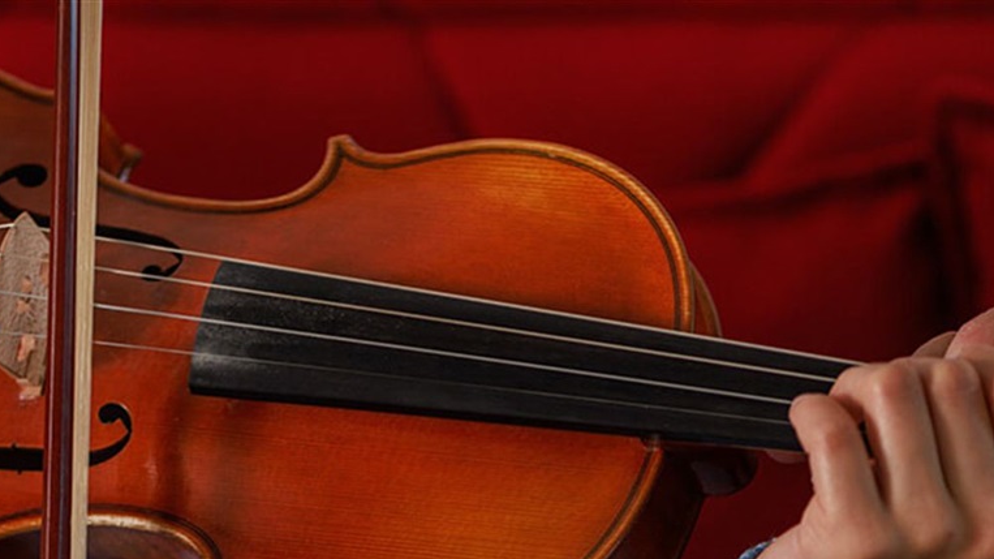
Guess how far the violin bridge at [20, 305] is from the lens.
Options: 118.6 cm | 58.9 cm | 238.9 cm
58.9 cm
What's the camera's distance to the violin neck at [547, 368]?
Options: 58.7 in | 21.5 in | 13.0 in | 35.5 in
21.5 in
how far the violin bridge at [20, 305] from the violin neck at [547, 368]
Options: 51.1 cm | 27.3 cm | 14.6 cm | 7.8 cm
14.6 cm
